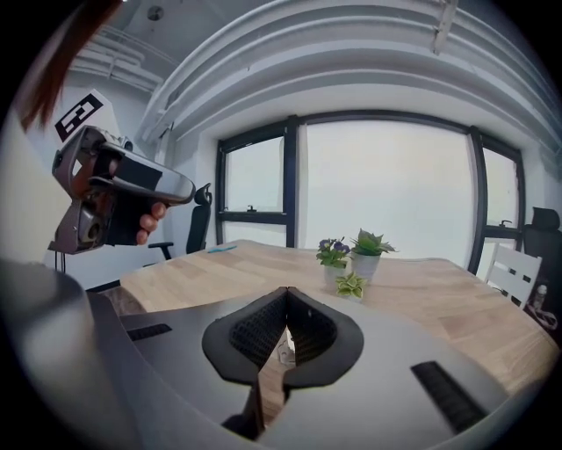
Give the depth of pixel (271, 185) relative to the camera.
Answer:
118.7 centimetres
Would you say pixel (306, 256) is behind pixel (308, 136), depth-wise, from the camera's view?
Answer:
no
distance camera pixel (187, 156)
Answer:
122.4 centimetres
At what distance from the camera does pixel (260, 238) appear?
Answer:
128.8 centimetres
From the camera, how far is pixel (279, 206)?
Answer:
118.5 centimetres
How far would I have to move to get from pixel (308, 136) to pixel (260, 238) in a straight line?
Answer:
104.9 centimetres
depth from camera for pixel (206, 132)
Answer:
111.2 centimetres
